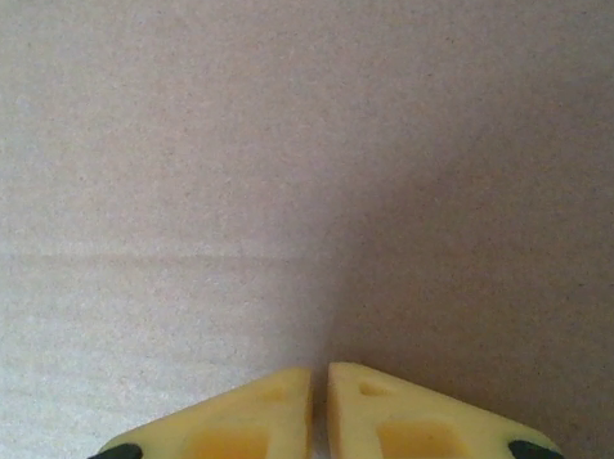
Which sits closer to the camera, the spot at x=543, y=283 or the spot at x=160, y=379, in this frame?
1) the spot at x=160, y=379
2) the spot at x=543, y=283
=> 2)
Which object, the spot at x=139, y=359 or the spot at x=420, y=327, has more distance to the camera?
1) the spot at x=139, y=359
2) the spot at x=420, y=327
=> 1)
How far into the scene is the spot at x=28, y=185, counting from the camera?
1) 0.595 metres
2) 1.274 metres
3) 0.130 metres
4) 0.278 metres
=> 3)
Give me the range from the camera to the spot at x=330, y=57.
1) 0.025 metres
2) 0.013 metres
3) 0.097 metres
4) 0.049 metres
=> 3)
Work out how far the spot at x=397, y=89 is from the camera's viewpoint.
1) 0.092 metres
2) 0.591 metres
3) 0.172 metres
4) 0.319 metres
=> 1)
Measure the straight-line distance from the spot at x=330, y=57 to the spot at x=28, y=185.
1) 0.140 metres
2) 0.032 metres
3) 0.085 metres
4) 0.052 metres
=> 3)
What is the direct line distance between the spot at x=139, y=359 and the spot at x=160, y=379? Answer in metres.
=> 0.007 metres
